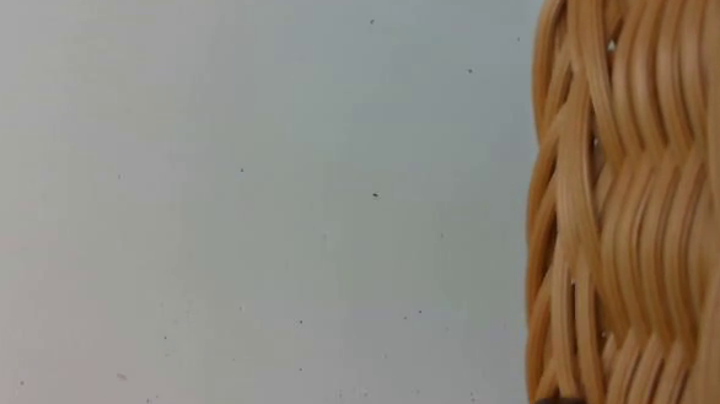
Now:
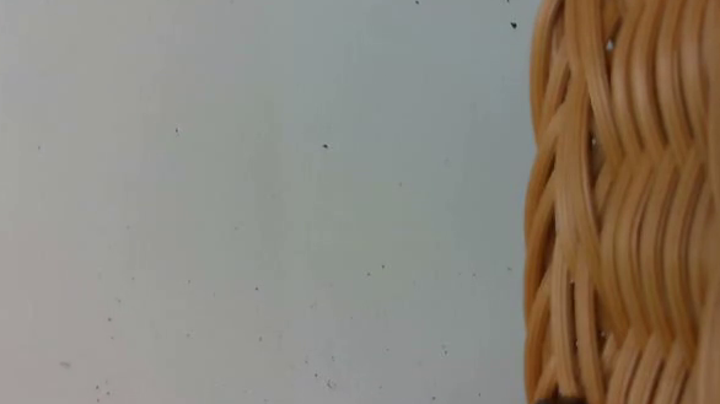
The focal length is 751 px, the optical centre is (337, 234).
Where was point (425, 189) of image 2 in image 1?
[463, 240]
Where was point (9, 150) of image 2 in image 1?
[88, 176]
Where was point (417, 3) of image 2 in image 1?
[466, 67]
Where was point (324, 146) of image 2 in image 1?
[372, 193]
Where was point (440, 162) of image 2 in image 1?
[478, 216]
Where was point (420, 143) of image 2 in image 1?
[461, 196]
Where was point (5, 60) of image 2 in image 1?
[93, 95]
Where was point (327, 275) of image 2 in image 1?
[365, 314]
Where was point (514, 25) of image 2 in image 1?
hidden
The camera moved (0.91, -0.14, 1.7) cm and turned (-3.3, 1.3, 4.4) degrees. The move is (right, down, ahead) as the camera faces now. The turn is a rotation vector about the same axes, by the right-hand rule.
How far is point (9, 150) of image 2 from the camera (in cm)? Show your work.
Match in image 1: (88, 176)
Lens distortion: small
With the camera's turn undone = (88, 176) rotated by (3.3, -1.3, -4.4) degrees = (62, 152)
Disparity in x = 62 − 9 = 53 px
Pixels from centre = 62 − 337 = -275 px
Depth = (focal length × move right − pixels from centre × move ahead) ÷ disparity = (751 × 0.91 − (-275) × 1.7) ÷ 53 = (683.41 − (-467.5)) ÷ 53 = 1150.91 ÷ 53 = 21.7 cm
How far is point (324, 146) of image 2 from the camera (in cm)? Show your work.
Match in image 1: (372, 193)
Lens distortion: small
With the camera's turn undone = (372, 193) rotated by (3.3, -1.3, -4.4) degrees = (350, 148)
Disparity in x = 350 − 324 = 26 px
Pixels from centre = 350 − 337 = 13 px
Depth = (focal length × move right − pixels from centre × move ahead) ÷ disparity = (751 × 0.91 − 13 × 1.7) ÷ 26 = (683.41 − 22.1) ÷ 26 = 661.31 ÷ 26 = 25.4 cm
